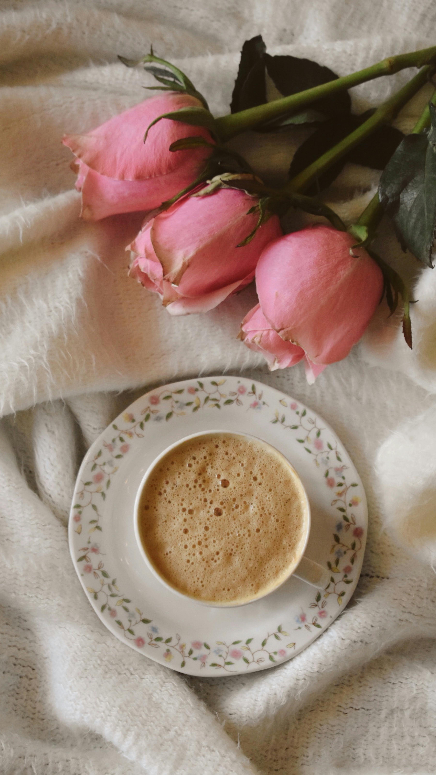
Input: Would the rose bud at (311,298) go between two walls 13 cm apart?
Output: yes
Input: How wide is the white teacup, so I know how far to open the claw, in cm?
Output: roughly 8.4 cm
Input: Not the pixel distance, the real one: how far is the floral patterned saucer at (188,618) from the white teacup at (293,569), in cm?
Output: ~6.2 cm
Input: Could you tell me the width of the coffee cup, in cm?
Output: I'd say 8.7 cm.
